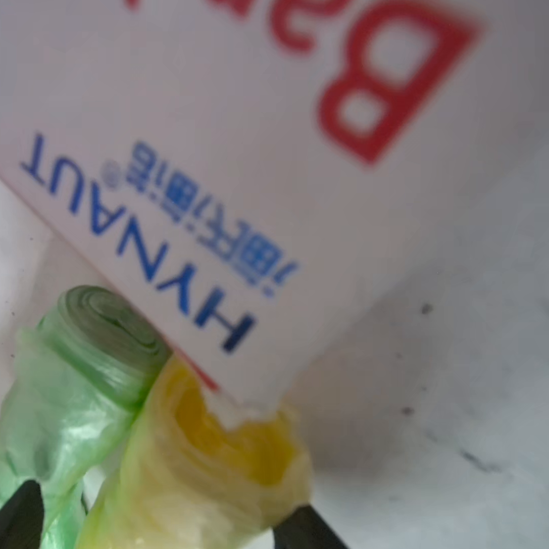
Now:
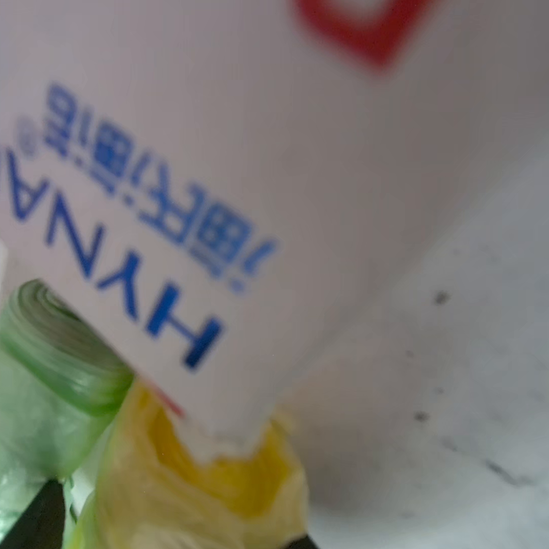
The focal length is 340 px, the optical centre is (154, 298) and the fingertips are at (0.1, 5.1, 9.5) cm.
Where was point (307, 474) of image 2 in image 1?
[311, 456]
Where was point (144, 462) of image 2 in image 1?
[171, 441]
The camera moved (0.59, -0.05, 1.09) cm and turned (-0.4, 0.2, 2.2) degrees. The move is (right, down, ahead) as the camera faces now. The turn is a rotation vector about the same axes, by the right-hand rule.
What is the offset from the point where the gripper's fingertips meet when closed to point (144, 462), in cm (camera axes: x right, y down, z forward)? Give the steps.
In image 1: (171, 441)
Lens distortion: small
Without the rotation = (171, 441) rotated by (0.4, -0.2, -2.2) degrees = (175, 437)
Disparity in x = 175 - 144 = 31 px
Pixels from centre = 175 - 154 = 21 px
Depth = (focal length * move right - pixels from centre * move ahead) / disparity = (340 * 0.59 - 21 * 1.09) / 31 = (200.6 - 22.89) / 31 = 177.71 / 31 = 5.7 cm
Right of the camera ≈ -0.2 cm
Down from the camera ≈ 2.6 cm
From the fingertips = (right, down, depth) - fingertips = (-0.2, 2.6, 5.7) - (0.1, 5.1, 9.5) = (-0.3, -2.5, -3.8) cm
If I closed now, would that point be between the fingertips? no
